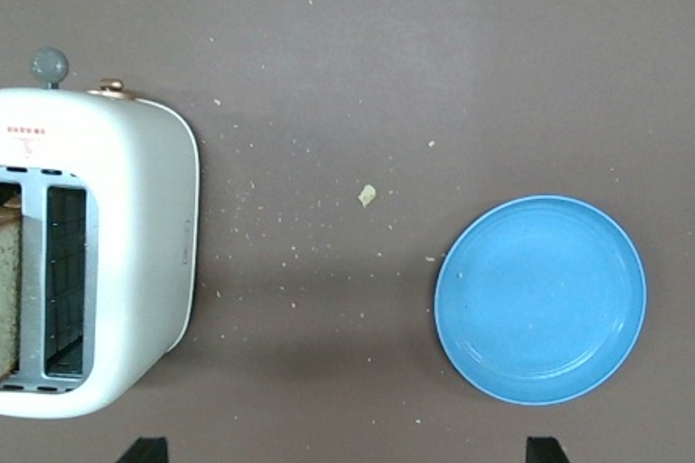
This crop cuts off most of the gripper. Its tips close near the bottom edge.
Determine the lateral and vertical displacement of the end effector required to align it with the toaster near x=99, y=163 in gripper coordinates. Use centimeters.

Left 17.6 cm, up 7.9 cm.

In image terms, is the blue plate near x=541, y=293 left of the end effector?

No.

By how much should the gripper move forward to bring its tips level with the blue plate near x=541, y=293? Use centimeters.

40.8 cm.

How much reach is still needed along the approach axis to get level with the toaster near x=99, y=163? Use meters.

0.232 m.

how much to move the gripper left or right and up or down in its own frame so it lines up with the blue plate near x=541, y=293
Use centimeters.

Right 15.5 cm, down 4.2 cm.

